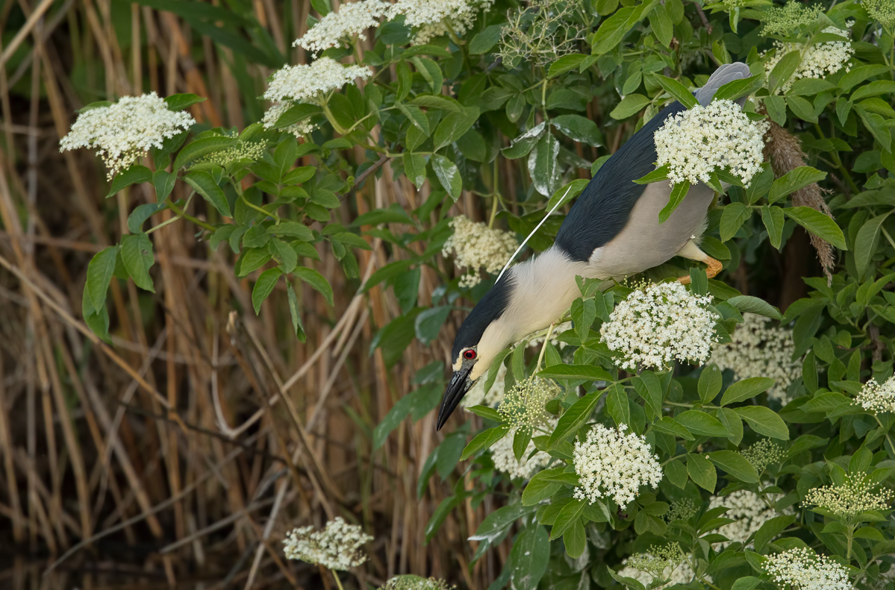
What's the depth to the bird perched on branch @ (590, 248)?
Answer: The bird perched on branch @ (590, 248) lies at roughly 1.51 m from the camera.
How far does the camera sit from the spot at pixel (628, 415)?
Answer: The camera is separated from the spot at pixel (628, 415) by 1.31 m.
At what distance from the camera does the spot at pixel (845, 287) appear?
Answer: The spot at pixel (845, 287) appears at a camera distance of 1.51 m.
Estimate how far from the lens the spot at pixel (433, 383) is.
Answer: From the viewpoint of this photo, the spot at pixel (433, 383) is 1.89 m away.
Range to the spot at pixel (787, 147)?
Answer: The camera depth at the spot at pixel (787, 147) is 1.48 m.
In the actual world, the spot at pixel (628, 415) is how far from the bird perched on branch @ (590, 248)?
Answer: Going straight from the spot at pixel (628, 415) to the bird perched on branch @ (590, 248) covers 0.28 m.
